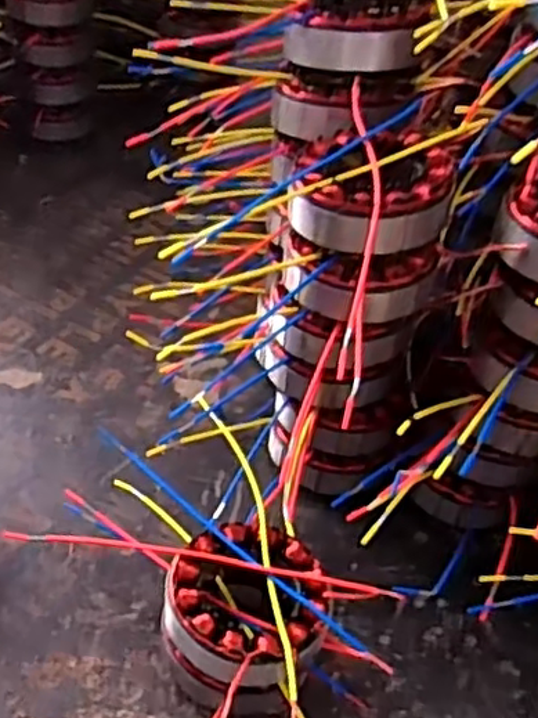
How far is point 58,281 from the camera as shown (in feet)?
2.34

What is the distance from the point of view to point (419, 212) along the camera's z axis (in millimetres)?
440

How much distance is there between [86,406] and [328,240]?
0.25 meters

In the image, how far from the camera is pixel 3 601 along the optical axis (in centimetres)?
47.1

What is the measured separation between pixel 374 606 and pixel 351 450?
102 mm

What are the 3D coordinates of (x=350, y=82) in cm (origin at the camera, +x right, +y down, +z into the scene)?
(4.5, -16.0, 50.5)

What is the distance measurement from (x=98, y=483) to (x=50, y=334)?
16.6 cm

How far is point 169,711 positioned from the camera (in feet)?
1.44

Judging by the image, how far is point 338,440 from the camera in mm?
541

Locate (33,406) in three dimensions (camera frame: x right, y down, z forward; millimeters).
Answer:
(-180, 36, 599)

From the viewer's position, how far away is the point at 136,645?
466 millimetres

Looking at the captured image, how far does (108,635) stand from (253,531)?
0.375 feet

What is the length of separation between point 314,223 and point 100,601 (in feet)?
0.85

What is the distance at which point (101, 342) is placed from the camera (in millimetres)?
658

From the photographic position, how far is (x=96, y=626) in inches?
18.57

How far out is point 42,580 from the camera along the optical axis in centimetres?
48.7

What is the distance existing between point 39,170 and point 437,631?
0.61 m

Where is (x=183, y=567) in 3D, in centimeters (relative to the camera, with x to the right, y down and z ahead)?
(-4.6, 11.3, 42.5)
